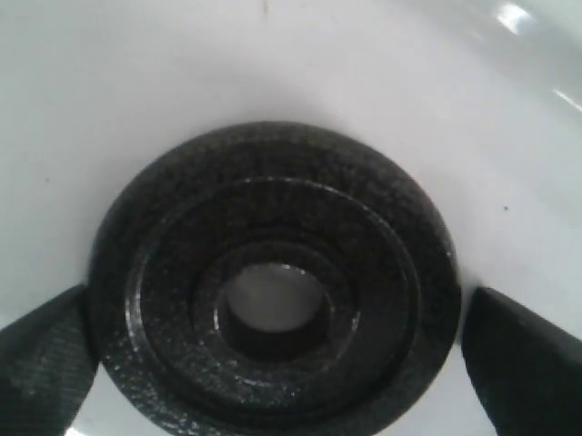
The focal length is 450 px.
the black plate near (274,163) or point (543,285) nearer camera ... black plate near (274,163)
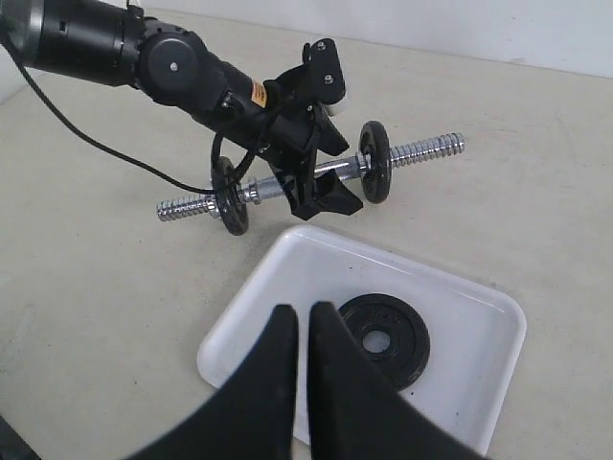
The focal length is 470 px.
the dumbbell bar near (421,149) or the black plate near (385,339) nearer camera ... black plate
